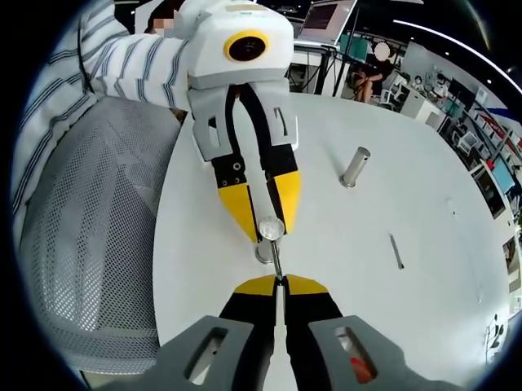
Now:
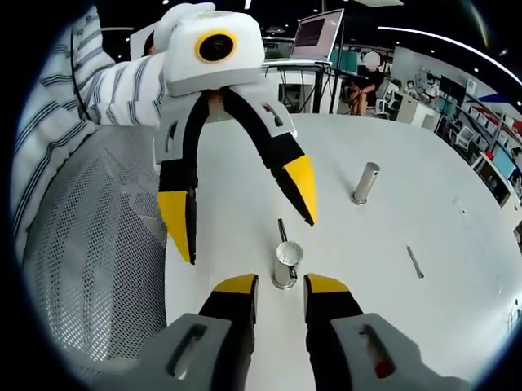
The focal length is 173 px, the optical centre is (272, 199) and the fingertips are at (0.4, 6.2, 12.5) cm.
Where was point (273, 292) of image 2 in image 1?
[256, 266]
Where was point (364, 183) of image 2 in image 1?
[354, 167]
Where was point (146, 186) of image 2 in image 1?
[142, 158]
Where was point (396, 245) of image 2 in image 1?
[379, 232]
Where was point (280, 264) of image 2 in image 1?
[263, 239]
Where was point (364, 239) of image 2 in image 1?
[348, 221]
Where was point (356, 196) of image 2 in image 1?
[345, 179]
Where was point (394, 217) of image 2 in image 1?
[380, 204]
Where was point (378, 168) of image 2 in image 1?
[369, 154]
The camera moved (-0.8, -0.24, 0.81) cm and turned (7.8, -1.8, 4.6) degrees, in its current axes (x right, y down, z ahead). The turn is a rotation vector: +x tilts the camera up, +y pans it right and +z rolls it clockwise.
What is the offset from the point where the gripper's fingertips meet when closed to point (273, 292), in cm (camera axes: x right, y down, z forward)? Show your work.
Same point in image 1: (256, 266)
Lens distortion: small
Without the rotation = (256, 266) rotated by (-7.8, 1.8, -4.6) degrees = (267, 296)
Parallax in x = 267 − 273 = -6 px, too small to triangulate
Depth ≈ 15.4 cm
Right of the camera ≈ 0.1 cm
Down from the camera ≈ 9.2 cm
From the fingertips = (right, down, depth) − fingertips = (0.1, 9.2, 15.4) − (0.4, 6.2, 12.5) = (-0.3, 3.0, 2.9) cm
Would closing now pinch that exact spot? no
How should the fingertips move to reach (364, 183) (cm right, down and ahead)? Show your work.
Same point in image 1: (354, 167)
Lens distortion: small
Without the rotation = (354, 167) rotated by (-7.8, 1.8, -4.6) degrees = (357, 184)
Parallax in x = 357 − 364 = -7 px, too small to triangulate
Depth ≈ 21.0 cm
Right of the camera ≈ 12.4 cm
Down from the camera ≈ -2.1 cm
From the fingertips = (right, down, depth) − fingertips = (12.4, -2.1, 21.0) − (0.4, 6.2, 12.5) = (12.0, -8.3, 8.5) cm
Would closing now pinch that exact spot? no
